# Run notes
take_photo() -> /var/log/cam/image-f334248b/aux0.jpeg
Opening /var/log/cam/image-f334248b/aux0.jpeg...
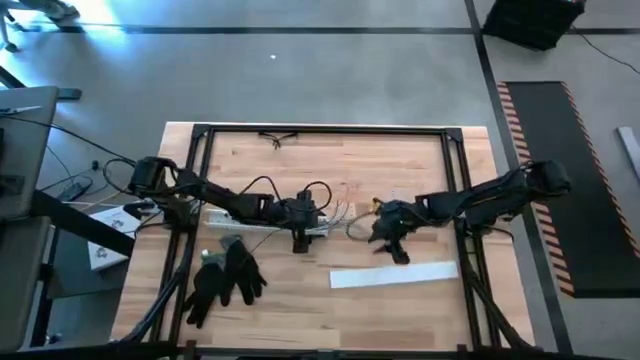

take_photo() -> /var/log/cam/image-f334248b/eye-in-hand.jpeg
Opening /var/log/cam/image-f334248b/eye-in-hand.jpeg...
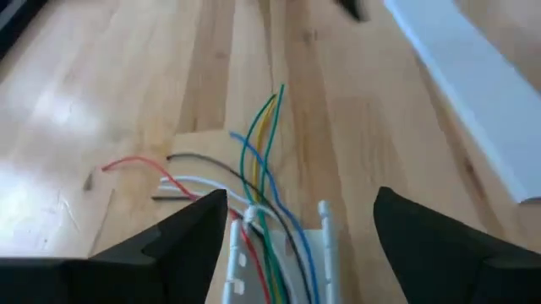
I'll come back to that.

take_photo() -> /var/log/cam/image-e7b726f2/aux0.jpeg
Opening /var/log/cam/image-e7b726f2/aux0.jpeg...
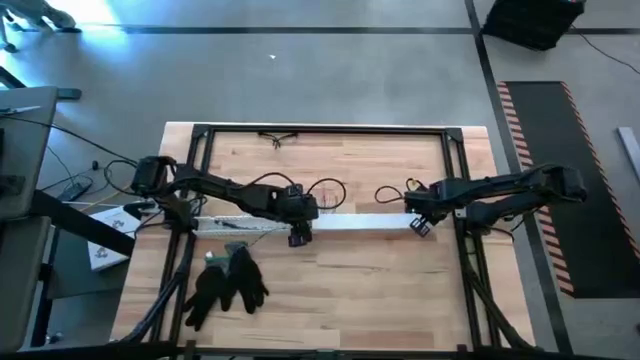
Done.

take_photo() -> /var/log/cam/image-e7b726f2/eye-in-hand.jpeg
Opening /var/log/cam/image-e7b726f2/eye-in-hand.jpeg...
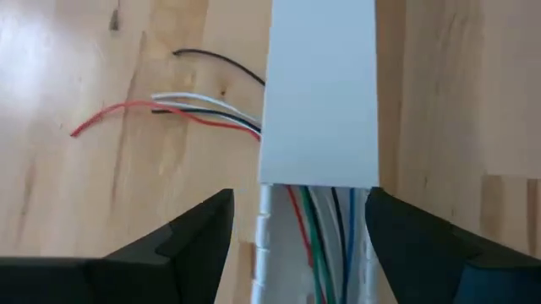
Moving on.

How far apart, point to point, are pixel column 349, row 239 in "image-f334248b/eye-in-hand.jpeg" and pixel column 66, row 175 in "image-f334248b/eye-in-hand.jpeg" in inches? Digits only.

9.3

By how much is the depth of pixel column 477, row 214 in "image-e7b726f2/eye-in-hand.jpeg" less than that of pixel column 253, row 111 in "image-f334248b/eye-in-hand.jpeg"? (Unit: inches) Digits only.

3.5

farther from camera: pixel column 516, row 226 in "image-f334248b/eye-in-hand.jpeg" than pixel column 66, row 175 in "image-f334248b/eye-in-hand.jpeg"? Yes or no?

no

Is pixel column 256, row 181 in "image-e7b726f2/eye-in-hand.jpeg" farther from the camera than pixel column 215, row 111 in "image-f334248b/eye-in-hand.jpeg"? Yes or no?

no

